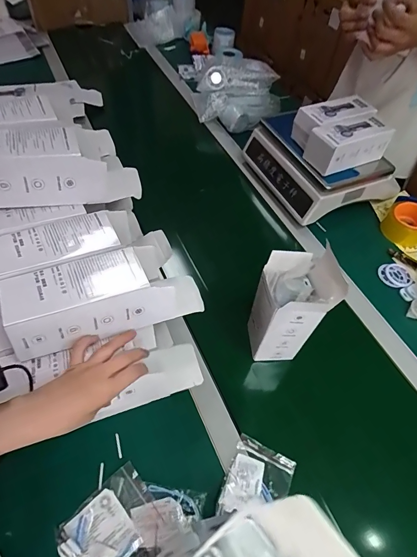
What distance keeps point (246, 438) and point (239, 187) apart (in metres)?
0.65

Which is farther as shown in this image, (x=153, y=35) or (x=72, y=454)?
(x=153, y=35)

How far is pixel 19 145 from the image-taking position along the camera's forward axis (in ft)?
1.45

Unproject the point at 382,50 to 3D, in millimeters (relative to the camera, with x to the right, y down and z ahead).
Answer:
(326, -427, 646)

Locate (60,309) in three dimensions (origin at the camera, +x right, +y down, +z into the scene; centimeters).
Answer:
(-16.5, 3.4, 38.5)

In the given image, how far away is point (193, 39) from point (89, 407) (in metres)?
1.26

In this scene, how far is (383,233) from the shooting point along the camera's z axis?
0.80 metres

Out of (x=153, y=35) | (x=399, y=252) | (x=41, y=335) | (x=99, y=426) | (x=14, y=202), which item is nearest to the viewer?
(x=41, y=335)

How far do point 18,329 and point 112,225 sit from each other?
0.20 metres

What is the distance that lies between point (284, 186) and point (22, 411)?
0.66m

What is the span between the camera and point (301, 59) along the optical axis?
1.59 meters

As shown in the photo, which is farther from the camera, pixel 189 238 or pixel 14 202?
pixel 189 238

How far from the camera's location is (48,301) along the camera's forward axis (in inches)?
15.45

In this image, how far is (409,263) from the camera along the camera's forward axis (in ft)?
2.40

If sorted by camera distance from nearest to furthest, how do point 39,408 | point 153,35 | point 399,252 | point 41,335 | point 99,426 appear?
1. point 39,408
2. point 41,335
3. point 99,426
4. point 399,252
5. point 153,35

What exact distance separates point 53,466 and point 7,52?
1329 millimetres

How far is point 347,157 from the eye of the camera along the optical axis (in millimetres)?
691

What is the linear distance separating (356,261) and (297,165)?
0.25 meters

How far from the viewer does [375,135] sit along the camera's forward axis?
2.268 ft

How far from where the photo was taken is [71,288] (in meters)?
0.41

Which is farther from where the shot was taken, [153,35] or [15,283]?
[153,35]

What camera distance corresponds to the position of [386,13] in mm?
606

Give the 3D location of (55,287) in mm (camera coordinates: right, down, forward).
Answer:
(-180, 11, 406)
